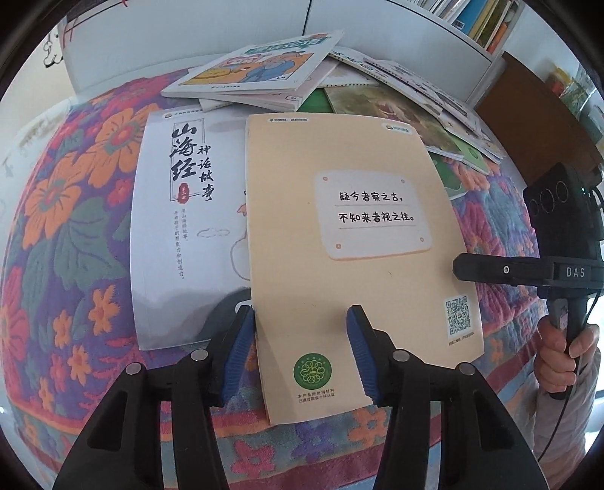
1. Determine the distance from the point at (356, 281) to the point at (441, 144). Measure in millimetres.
About 204 millimetres.
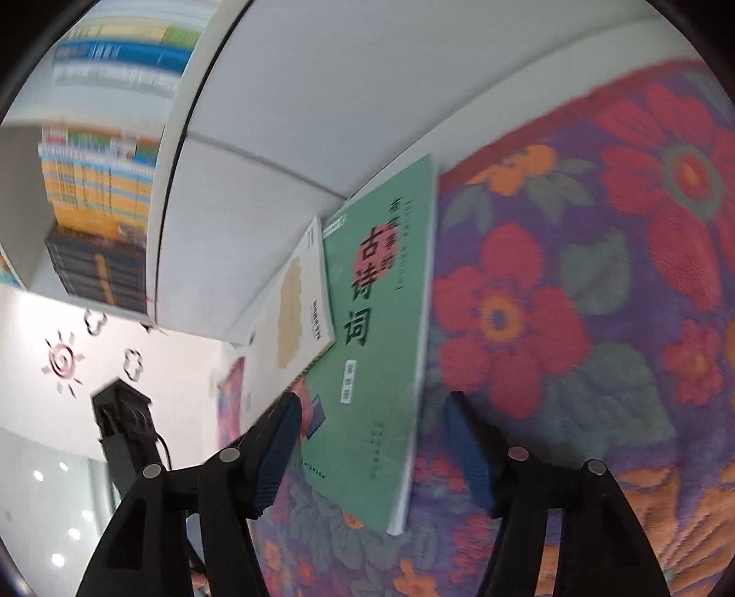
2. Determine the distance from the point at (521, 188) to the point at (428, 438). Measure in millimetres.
About 110 millimetres.
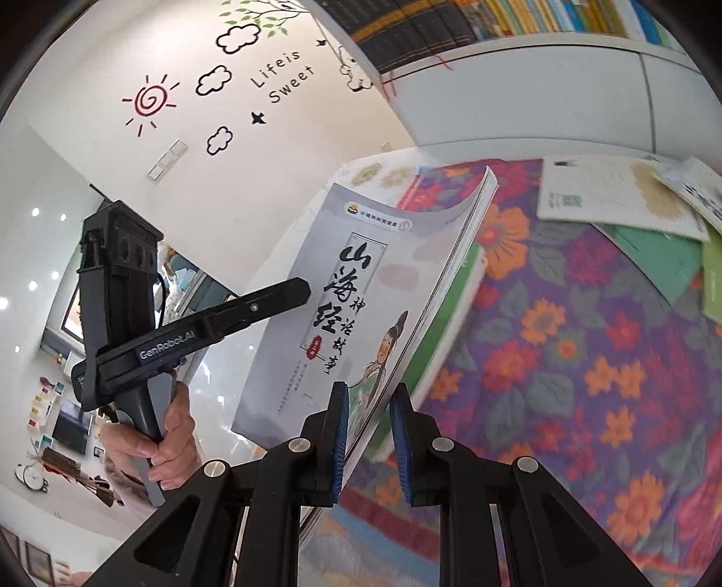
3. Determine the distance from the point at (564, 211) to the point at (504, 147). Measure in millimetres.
About 223 millimetres.
